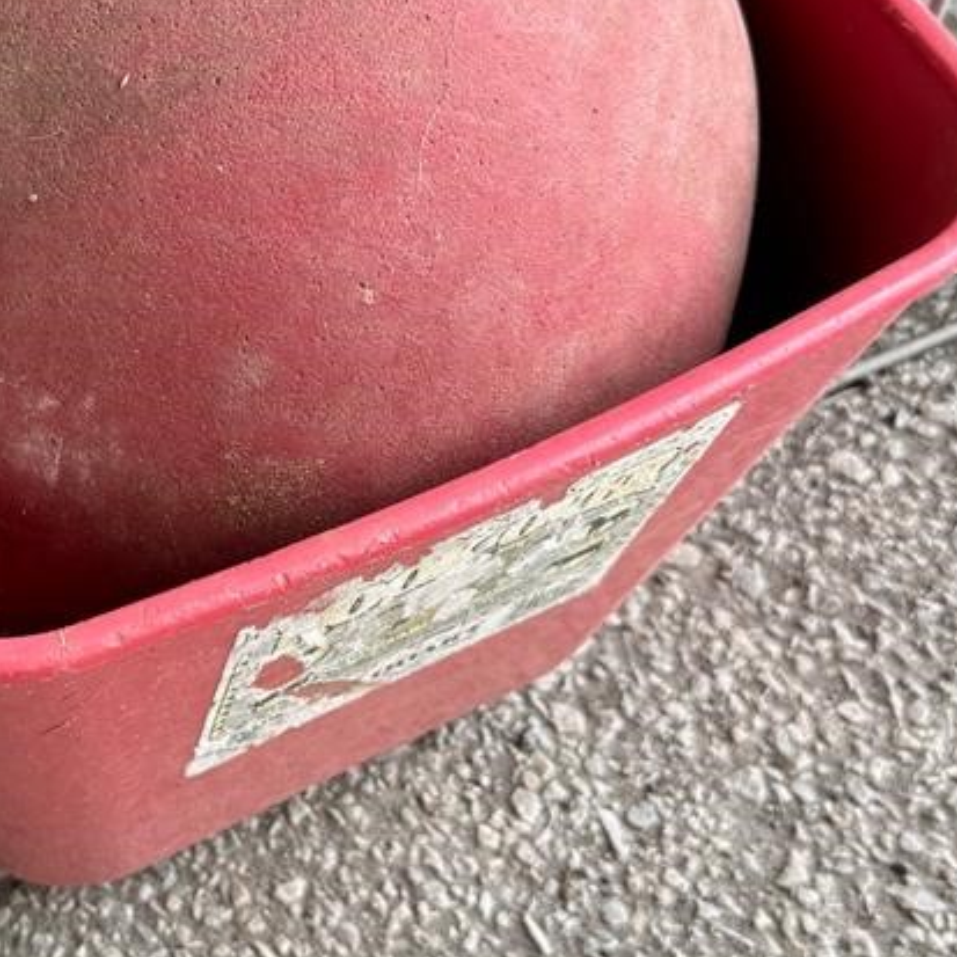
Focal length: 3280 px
Q1. Checking: how far is the white sticker label from my camera right now?
(a) 78.3 cm
(b) 23.7 cm
(c) 43.1 cm
A1. a

Q2. how far away is pixel (413, 782) from the white sticker label located at (443, 596)
(a) 39.9 cm
(b) 80.4 cm
(c) 19.8 cm
A2. c

Q3. Camera distance of pixel (35, 944)?
(a) 93.5 cm
(b) 170.4 cm
(c) 310.7 cm
A3. a

Q4. Looking at this photo, what's the depth of pixel (450, 79)?
(a) 73.2 cm
(b) 115.1 cm
A4. a

